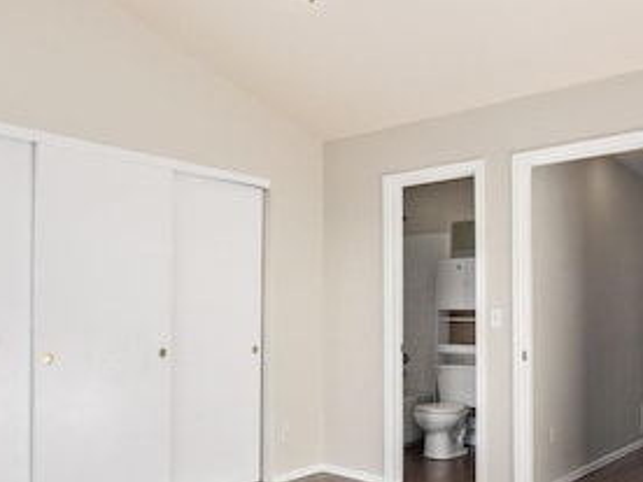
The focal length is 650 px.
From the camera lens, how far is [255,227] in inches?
182

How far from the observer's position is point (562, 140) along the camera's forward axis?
386 centimetres

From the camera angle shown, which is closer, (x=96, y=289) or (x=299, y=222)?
(x=96, y=289)

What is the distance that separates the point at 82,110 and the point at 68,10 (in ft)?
1.75

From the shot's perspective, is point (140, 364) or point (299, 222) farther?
point (299, 222)

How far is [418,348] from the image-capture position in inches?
238

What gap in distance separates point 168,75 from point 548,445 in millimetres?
3425

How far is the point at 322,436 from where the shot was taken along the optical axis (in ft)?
16.0

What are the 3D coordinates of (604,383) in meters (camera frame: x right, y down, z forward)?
(2.20, 1.13, 5.04)

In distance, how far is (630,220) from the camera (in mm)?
5684

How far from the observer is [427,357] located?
5988 mm

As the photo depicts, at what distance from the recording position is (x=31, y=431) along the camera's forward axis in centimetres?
331

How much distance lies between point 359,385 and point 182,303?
145cm

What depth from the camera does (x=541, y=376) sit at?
420 centimetres

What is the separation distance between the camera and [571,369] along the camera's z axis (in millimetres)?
4591

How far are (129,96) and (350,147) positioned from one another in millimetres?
1708

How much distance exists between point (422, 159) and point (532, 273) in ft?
3.51

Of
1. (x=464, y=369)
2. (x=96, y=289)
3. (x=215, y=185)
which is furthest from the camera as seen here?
(x=464, y=369)

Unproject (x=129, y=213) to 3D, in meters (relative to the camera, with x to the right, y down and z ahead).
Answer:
(-1.13, -0.15, 3.83)

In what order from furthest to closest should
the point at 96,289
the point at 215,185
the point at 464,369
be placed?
the point at 464,369 > the point at 215,185 > the point at 96,289

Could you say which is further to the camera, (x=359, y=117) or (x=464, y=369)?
(x=464, y=369)

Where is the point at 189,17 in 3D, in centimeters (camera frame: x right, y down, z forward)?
(-77, -127, 389)

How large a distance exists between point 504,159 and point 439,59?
741 millimetres
